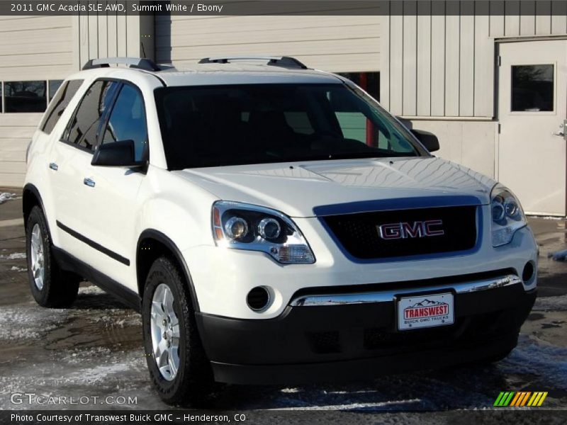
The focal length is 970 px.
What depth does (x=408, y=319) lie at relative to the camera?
13.8 feet

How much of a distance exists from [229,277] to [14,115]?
532 inches

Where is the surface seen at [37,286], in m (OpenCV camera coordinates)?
(-1.79, 0.54, 7.08)

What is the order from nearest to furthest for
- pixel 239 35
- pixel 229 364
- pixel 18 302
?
pixel 229 364, pixel 18 302, pixel 239 35

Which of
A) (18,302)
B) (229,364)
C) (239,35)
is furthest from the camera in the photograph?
(239,35)

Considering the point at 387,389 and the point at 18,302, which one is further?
the point at 18,302

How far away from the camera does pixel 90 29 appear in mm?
15508

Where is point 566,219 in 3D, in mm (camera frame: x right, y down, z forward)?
(3299, 87, 11320)

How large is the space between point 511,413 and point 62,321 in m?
3.34

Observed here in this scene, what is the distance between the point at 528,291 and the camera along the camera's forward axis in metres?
4.62

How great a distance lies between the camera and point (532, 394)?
4.79m

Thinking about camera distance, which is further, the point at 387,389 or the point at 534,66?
the point at 534,66

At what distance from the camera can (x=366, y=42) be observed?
42.5 feet

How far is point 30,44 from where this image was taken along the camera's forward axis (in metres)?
16.5

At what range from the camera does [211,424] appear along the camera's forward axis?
4.42 metres

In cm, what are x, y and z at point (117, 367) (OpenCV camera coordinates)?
(-93, 87, 545)

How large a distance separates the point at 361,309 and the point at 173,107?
187 centimetres

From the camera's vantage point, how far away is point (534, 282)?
4672 mm

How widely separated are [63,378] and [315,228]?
1884 millimetres

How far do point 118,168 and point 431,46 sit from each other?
7.52 m

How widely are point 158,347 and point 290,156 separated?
1242mm

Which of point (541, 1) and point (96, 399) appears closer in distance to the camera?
point (96, 399)

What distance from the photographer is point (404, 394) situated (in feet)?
15.8
